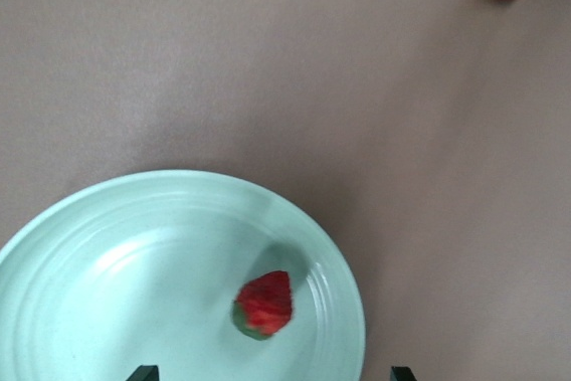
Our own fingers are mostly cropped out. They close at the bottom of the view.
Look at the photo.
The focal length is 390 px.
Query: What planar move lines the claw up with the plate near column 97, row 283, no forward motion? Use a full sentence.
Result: Centering the claw on the plate near column 97, row 283 means moving it 96 millimeters left and 29 millimeters up.
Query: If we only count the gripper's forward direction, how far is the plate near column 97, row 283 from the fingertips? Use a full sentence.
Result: Along the gripper's pointing direction, the plate near column 97, row 283 lies ahead of the fingertips by 41 millimeters.
